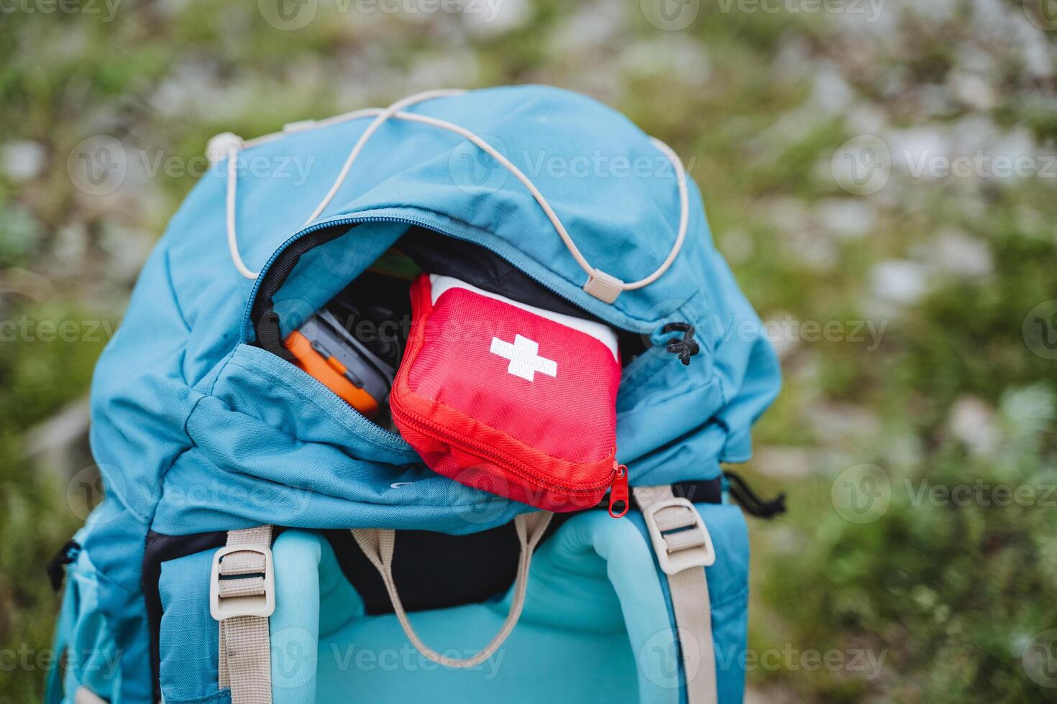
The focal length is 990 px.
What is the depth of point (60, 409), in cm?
72.5
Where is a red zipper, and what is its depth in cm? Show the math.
Pixel: (492, 453)
Edges: (389, 404), (625, 493)
Apparent span = sqrt((625 - 389)^2 + (493 - 404)^2) = 252 px
True span: about 11.0 cm
Distance from the camera = focal length * true span / apparent span = 990 * 11.0 / 252 = 43.2 cm
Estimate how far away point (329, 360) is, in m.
0.479
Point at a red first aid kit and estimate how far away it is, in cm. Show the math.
Pixel: (512, 397)
Edges: (413, 317), (625, 492)
Apparent span = sqrt((625 - 413)^2 + (492 - 317)^2) = 275 px
True span: about 12.4 cm
Distance from the camera = focal length * true span / apparent span = 990 * 12.4 / 275 = 44.6 cm
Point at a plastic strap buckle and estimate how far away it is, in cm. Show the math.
Pixel: (674, 526)
Edges: (658, 501), (697, 566)
Apparent span = sqrt((697 - 658)^2 + (566 - 501)^2) = 76 px
True span: about 3.8 cm
Distance from the camera = focal length * true span / apparent span = 990 * 3.8 / 76 = 49.5 cm
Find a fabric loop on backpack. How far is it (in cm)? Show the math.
Pixel: (384, 566)
Edges: (382, 580), (528, 580)
Apparent span = 528 - 382 = 146 px
True span: about 7.3 cm
Distance from the camera = focal length * true span / apparent span = 990 * 7.3 / 146 = 49.5 cm
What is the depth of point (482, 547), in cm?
52.4
